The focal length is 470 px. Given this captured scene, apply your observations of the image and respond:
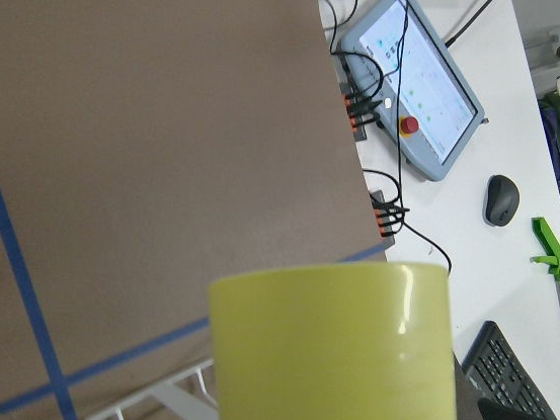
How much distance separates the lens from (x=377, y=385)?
10.5 cm

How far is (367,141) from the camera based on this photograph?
0.737 meters

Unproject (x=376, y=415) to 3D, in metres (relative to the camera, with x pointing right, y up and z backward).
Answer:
(0.022, -0.047, -0.105)

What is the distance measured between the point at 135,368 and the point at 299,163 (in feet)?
0.919

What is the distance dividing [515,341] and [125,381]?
2.639 ft

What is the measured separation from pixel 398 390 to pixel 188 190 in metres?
0.390

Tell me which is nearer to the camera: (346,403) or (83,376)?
(346,403)

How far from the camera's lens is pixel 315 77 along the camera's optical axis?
0.578 m

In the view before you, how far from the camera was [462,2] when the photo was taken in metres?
0.942

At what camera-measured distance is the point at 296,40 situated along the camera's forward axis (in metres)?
0.568

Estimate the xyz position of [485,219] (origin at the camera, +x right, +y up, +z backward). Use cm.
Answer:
(40.5, -1.8, -90.9)

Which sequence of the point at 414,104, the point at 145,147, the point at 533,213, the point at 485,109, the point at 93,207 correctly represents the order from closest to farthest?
1. the point at 93,207
2. the point at 145,147
3. the point at 414,104
4. the point at 485,109
5. the point at 533,213

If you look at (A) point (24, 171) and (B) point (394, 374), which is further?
(A) point (24, 171)

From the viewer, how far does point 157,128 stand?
463 mm

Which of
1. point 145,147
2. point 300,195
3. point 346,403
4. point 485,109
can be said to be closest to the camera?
point 346,403

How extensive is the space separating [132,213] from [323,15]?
1.477ft

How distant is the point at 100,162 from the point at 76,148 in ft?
0.076

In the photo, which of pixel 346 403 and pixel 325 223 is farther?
pixel 325 223

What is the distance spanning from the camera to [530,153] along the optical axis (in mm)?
1030

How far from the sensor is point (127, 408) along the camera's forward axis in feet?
1.365

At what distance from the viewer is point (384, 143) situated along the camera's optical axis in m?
0.757

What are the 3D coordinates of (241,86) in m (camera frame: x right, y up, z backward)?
(-0.042, 0.136, -0.520)

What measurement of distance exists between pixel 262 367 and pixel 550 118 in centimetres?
157.0
